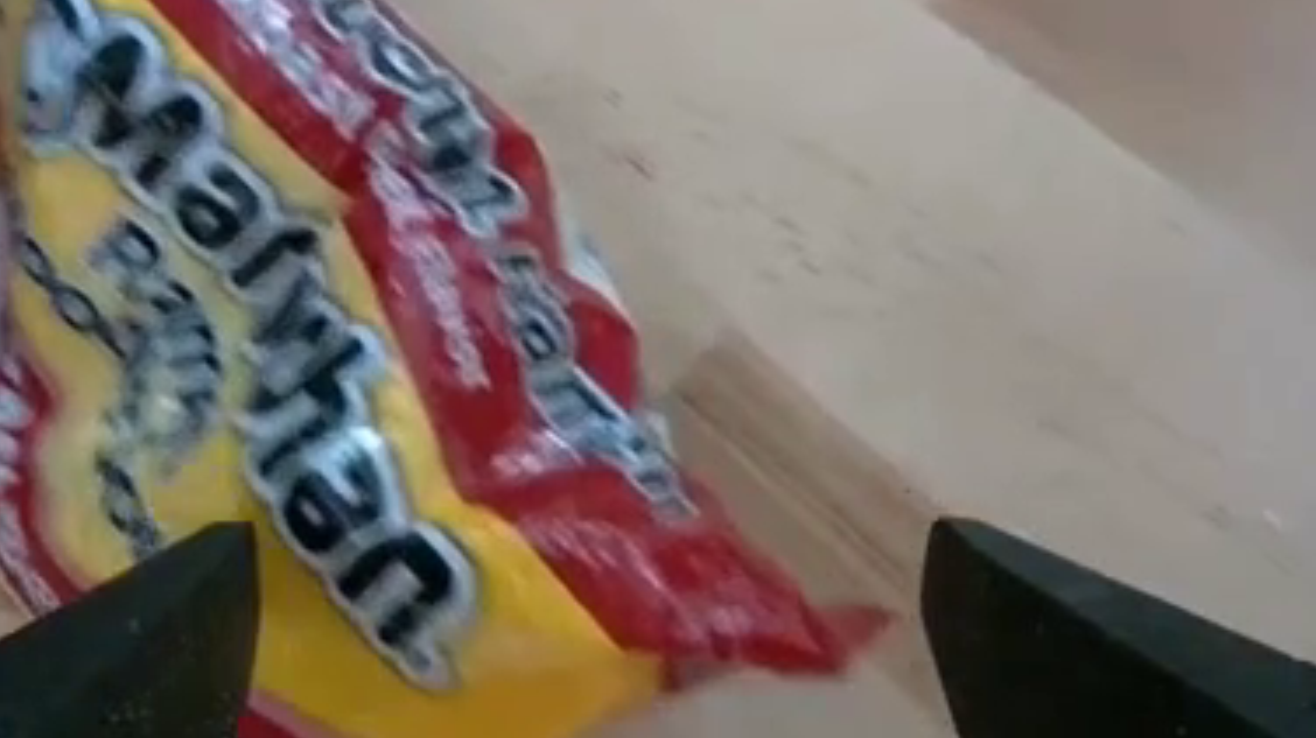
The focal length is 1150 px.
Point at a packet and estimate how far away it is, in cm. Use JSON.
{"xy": [281, 309], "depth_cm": 11.8}
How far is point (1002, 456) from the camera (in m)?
0.13
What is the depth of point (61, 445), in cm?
13.3
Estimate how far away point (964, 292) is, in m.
0.14
